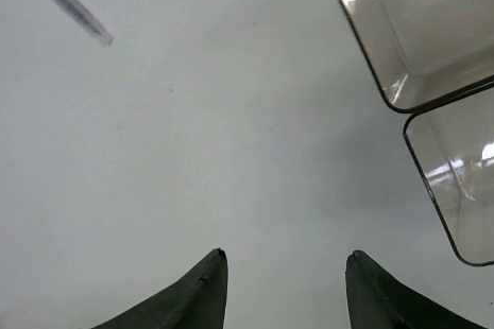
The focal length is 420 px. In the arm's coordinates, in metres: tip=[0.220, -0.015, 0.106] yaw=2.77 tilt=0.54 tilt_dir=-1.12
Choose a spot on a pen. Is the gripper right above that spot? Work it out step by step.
Pen: pixel (97, 30)
Going straight down, the gripper lands at: (370, 142)
Gap right in the picture ≈ -0.191 m
Gap up in the picture ≈ 0.054 m
Picture right, in the arm's axes = (cos(yaw), sin(yaw)) = (cos(2.77), sin(2.77)) = (-0.932, 0.363)
Picture up, in the arm's axes = (-sin(yaw), cos(yaw)) = (-0.363, -0.932)
Move = gap right * picture right + gap up * picture up = -0.191 * (-0.932, 0.363) + 0.054 * (-0.363, -0.932) = (0.158, -0.120) m
Goal = tip + move = (0.220, -0.015) + (0.158, -0.120) = (0.378, -0.135) m
Length of the move = sqrt(0.158^2 + (-0.120)^2) = 0.198 m
Lined up (within 0.02 m)? 0.198 >= 0.02, so no
